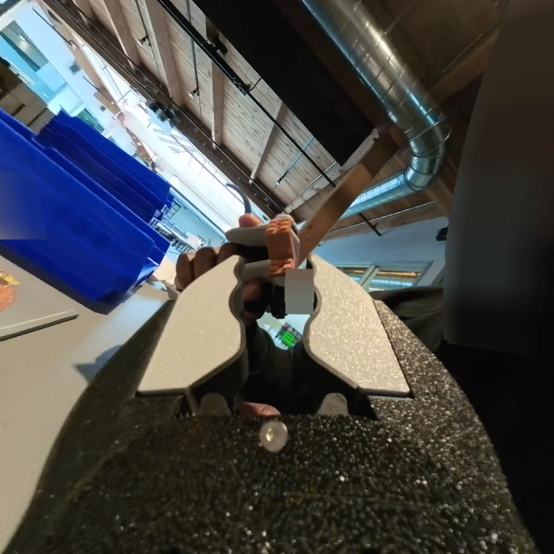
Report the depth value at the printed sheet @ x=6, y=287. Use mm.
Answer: Roughly 196 millimetres.
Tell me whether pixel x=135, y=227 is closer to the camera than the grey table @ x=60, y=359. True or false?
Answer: False.
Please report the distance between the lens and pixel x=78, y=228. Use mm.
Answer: 267 millimetres or so.
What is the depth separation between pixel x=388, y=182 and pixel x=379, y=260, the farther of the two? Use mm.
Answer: Estimated 980 millimetres.
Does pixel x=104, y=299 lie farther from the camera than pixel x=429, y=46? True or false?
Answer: False.
